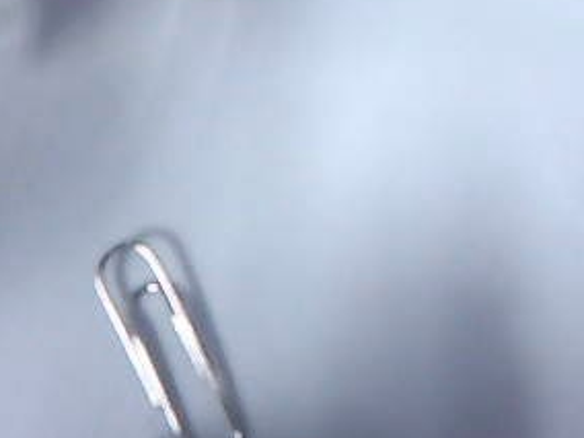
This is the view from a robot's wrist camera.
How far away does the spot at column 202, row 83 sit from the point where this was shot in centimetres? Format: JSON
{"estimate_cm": 11.4}

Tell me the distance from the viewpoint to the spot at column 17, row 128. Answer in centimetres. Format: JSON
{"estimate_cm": 11.5}

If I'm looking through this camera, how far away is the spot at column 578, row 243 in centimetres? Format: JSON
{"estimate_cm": 10.8}

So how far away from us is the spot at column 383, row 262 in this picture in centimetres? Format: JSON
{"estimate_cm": 11.0}

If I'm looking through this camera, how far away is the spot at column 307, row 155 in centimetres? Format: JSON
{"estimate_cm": 11.2}

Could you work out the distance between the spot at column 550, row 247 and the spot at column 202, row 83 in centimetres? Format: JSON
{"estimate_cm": 4.6}

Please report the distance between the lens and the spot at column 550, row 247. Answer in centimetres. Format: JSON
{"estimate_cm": 10.8}

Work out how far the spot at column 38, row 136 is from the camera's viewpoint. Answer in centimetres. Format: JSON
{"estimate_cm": 11.5}

